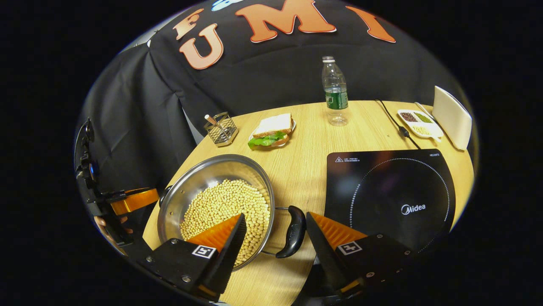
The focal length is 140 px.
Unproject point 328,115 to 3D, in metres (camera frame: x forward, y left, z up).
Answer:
(0.368, -0.167, 0.134)

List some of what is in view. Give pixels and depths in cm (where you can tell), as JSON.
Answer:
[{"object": "black induction cooktop", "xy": [390, 191]}, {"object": "plate", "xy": [293, 126]}, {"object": "black cable", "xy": [396, 125]}, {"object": "water bottle", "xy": [335, 91]}, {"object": "pot", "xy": [203, 178], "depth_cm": 29.9}, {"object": "wire holder", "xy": [219, 129]}]

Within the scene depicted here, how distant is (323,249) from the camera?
0.075 metres

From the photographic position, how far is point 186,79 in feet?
1.947

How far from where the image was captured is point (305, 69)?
47.0cm

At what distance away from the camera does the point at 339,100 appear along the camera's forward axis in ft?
0.998

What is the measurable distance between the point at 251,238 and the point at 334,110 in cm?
39.0

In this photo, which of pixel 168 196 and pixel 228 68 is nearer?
pixel 168 196

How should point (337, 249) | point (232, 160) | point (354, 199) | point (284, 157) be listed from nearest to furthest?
point (337, 249), point (354, 199), point (232, 160), point (284, 157)

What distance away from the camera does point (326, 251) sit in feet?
0.223

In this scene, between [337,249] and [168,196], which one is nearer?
[337,249]

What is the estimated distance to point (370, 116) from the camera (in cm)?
34.9

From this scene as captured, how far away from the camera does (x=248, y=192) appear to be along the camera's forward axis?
267 millimetres

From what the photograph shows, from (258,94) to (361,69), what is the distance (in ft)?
1.728

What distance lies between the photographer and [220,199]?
0.886ft

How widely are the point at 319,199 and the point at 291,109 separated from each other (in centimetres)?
43.1

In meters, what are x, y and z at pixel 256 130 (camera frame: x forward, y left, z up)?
(0.393, 0.047, 0.082)

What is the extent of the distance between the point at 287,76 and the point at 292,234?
639 millimetres
